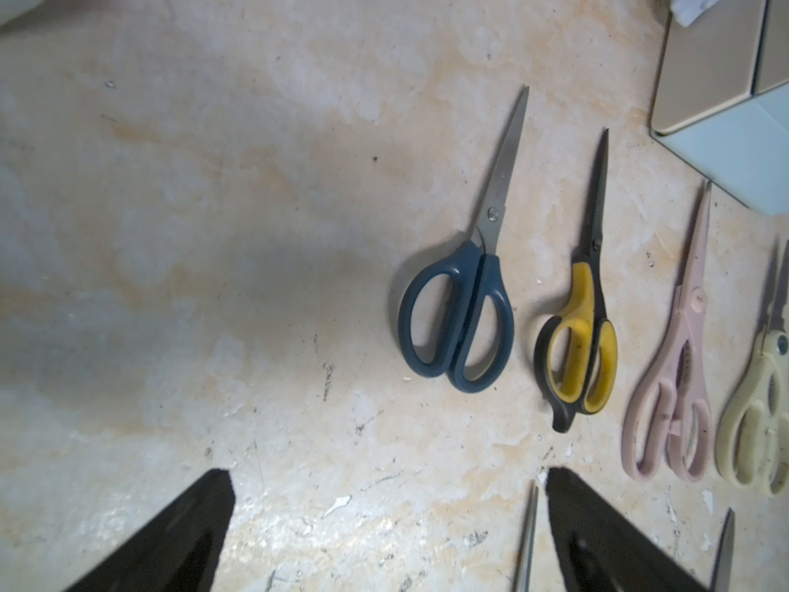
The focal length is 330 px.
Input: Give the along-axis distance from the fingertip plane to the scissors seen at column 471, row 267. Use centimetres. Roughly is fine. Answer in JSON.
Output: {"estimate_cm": 10}
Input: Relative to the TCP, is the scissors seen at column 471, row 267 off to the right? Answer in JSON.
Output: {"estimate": true}
